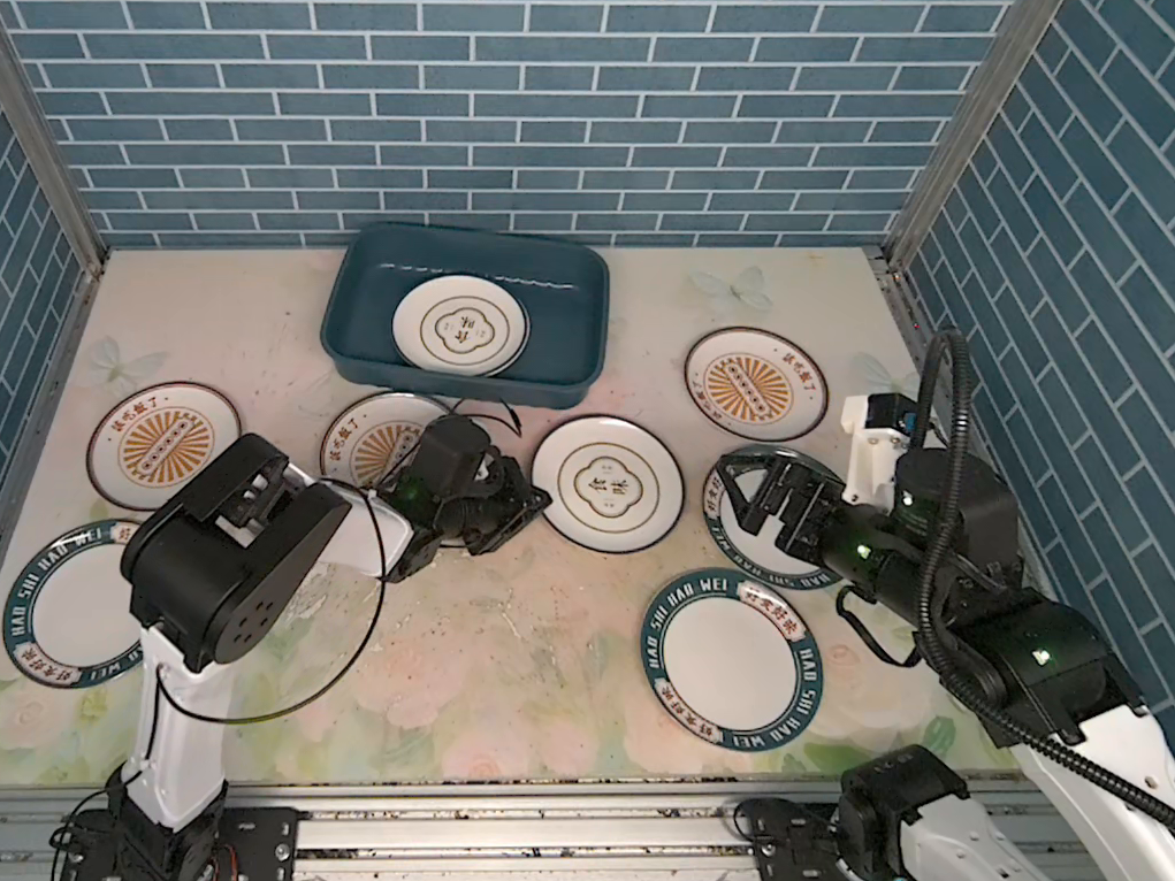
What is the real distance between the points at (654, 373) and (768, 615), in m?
0.338
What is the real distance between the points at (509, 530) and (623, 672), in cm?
18.0
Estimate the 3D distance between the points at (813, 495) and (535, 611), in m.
0.368
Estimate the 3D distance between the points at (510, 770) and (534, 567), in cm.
20.7
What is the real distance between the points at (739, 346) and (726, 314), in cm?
8.3
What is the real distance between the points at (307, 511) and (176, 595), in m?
0.093
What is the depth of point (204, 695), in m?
0.578
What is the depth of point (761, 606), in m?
0.895
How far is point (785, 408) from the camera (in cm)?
106.6
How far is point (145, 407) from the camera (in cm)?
106.2
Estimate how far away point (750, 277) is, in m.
1.234
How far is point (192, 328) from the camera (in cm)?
116.9
